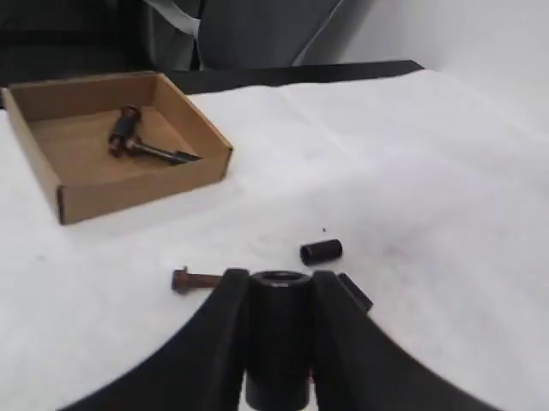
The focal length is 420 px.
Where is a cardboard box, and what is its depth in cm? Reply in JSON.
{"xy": [63, 119], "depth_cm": 43.6}
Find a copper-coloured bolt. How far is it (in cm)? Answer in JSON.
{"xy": [185, 282], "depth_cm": 30.3}
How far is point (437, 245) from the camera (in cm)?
42.1
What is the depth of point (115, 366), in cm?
25.9
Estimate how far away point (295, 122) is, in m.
0.55
